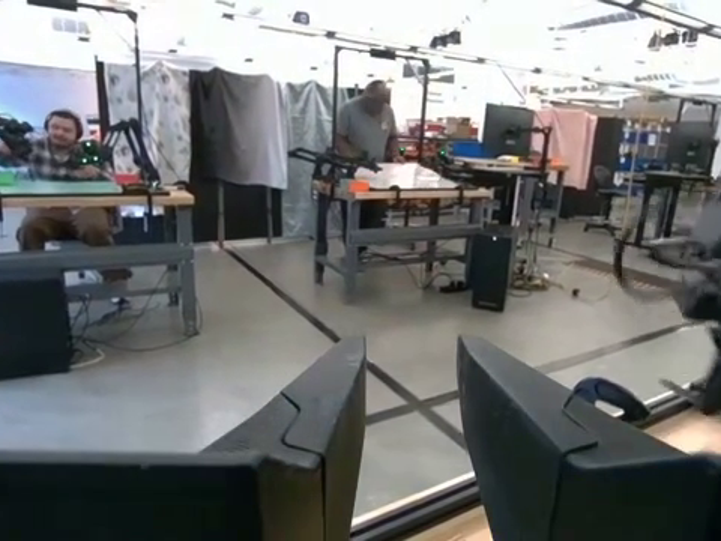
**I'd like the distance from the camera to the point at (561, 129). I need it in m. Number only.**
4.885

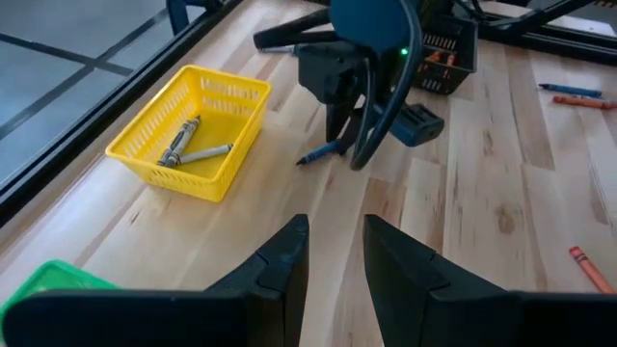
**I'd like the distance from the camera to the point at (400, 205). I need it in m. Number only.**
0.339

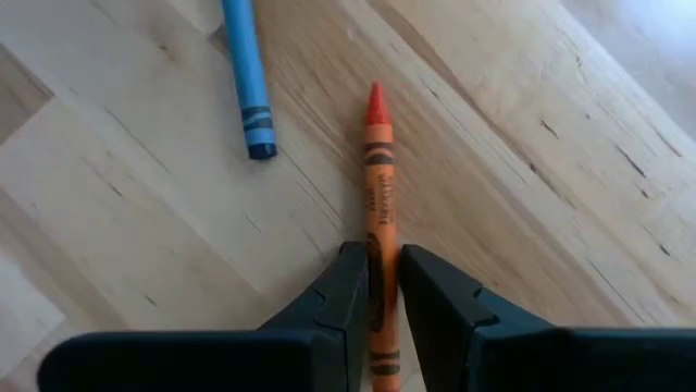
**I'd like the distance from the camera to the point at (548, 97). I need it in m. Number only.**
0.113

